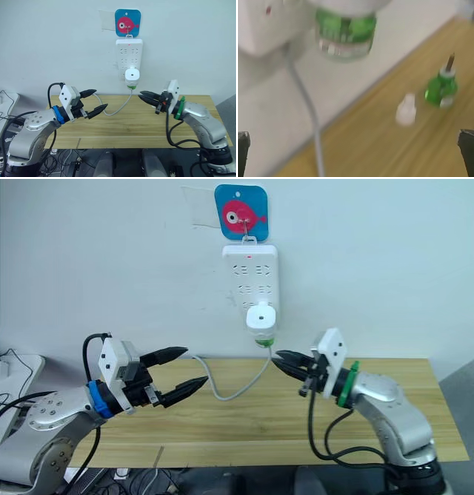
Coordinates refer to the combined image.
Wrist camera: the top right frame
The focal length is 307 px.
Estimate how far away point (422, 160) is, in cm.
37.2
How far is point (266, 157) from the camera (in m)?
0.35
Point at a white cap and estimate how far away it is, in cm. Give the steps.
Position in the image: (406, 109)
Endpoints: (406, 95), (406, 126)
Size in pixels = 126 − 95 = 31 px
Actual size ≈ 4.3 cm
Distance from the camera = focal length × actual size ÷ size in pixels = 307 × 4.3 ÷ 31 = 42.6 cm
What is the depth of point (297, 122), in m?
0.37
